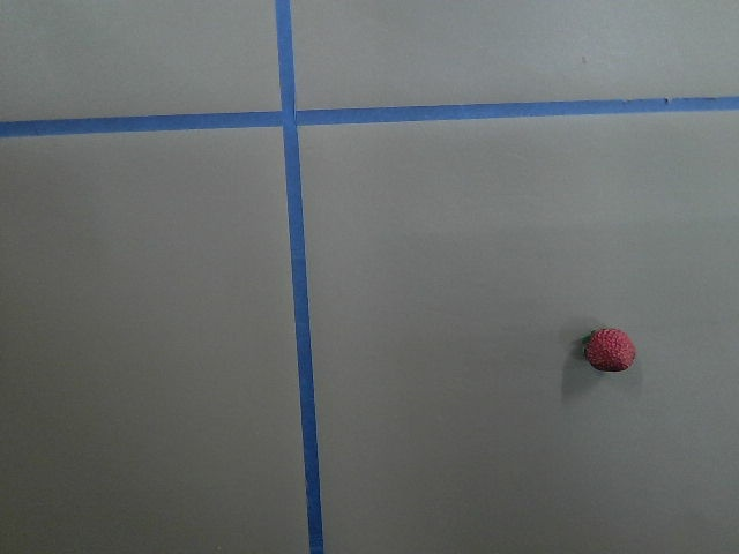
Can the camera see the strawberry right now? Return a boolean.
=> True
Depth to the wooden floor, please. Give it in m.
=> Not in view
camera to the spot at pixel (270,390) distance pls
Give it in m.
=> ~0.367 m
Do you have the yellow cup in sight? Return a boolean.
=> False
